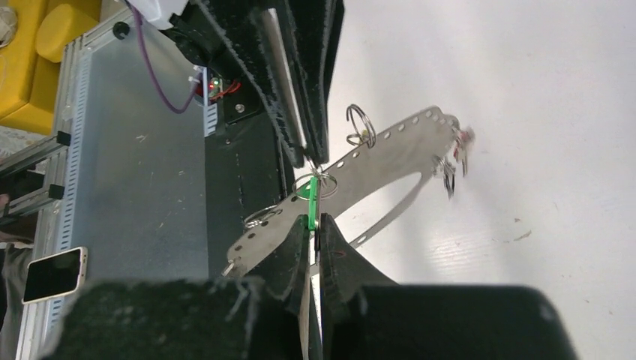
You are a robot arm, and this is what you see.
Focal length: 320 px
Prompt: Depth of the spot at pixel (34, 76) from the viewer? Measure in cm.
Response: 196.4 centimeters

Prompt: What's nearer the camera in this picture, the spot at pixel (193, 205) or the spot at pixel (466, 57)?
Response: the spot at pixel (466, 57)

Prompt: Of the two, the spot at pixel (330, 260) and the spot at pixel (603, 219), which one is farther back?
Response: the spot at pixel (603, 219)

